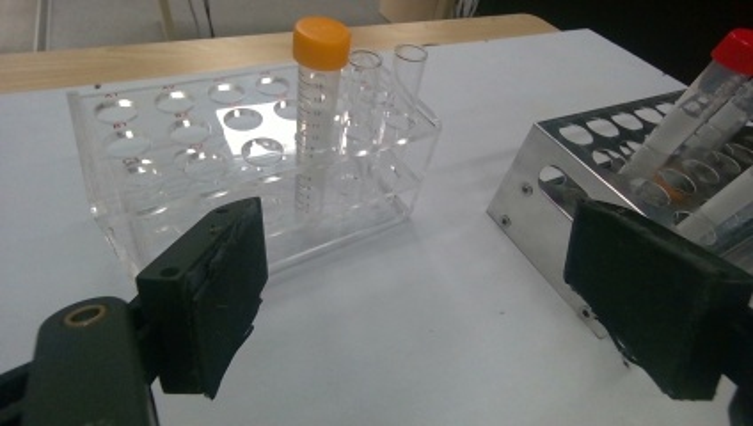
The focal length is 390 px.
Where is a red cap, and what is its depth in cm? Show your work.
Position in the image: (732, 50)
Edge pixels: (732, 31), (732, 70)
Span in pixels = 70 - 31 = 39 px
Physical span ~ 1.6 cm
Depth = focal length * physical span / span in pixels = 390 * 1.6 / 39 = 16.0 cm
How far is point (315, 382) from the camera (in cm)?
17.4
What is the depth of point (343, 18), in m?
2.125
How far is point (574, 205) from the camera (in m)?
0.207
